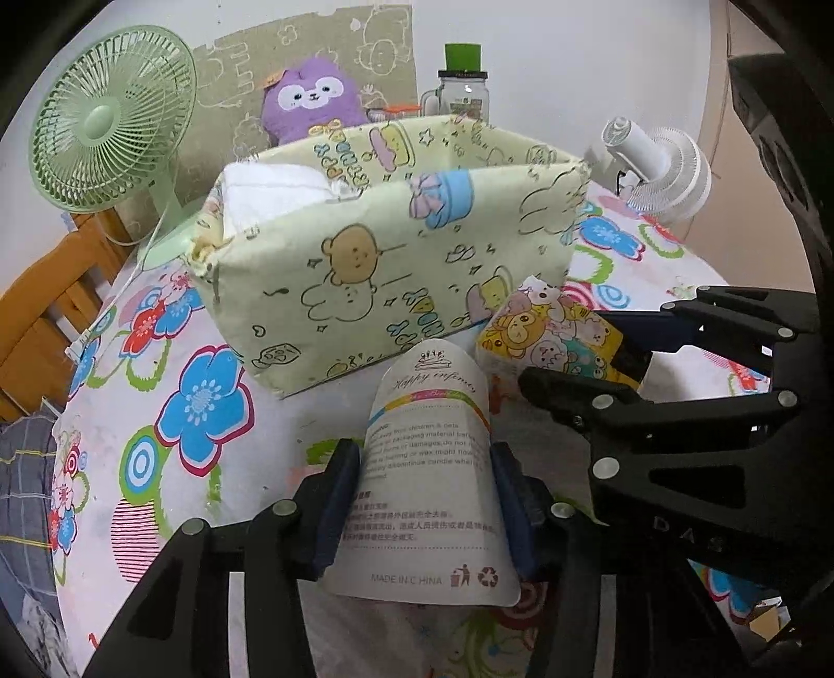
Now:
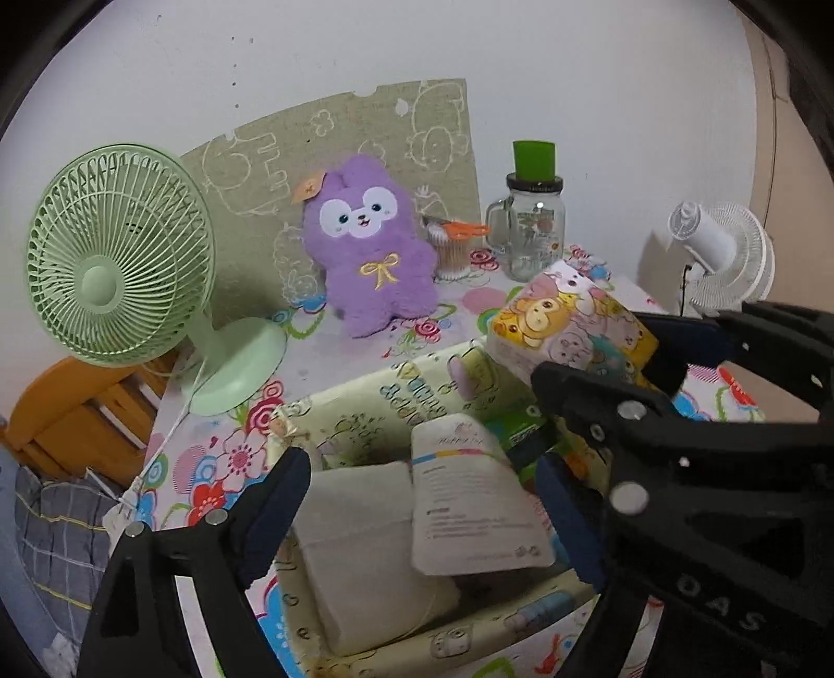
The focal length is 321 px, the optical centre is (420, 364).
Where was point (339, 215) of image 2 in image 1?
[294, 94]
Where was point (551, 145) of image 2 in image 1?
[478, 46]
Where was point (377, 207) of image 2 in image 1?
[326, 89]
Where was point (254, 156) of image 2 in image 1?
[228, 61]
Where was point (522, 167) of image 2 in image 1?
[452, 63]
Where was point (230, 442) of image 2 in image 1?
[178, 272]
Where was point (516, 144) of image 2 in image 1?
[448, 46]
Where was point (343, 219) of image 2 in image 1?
[297, 97]
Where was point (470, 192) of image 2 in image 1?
[410, 92]
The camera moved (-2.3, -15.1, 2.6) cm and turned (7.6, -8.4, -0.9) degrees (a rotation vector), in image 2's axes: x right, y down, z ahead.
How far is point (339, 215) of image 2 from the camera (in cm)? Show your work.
Same point in image 1: (294, 94)
Lens distortion: too large to triangulate
Depth ~ 33.1 cm
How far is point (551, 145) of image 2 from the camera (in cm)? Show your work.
Same point in image 1: (478, 46)
Lens distortion: too large to triangulate
Depth ~ 29.2 cm
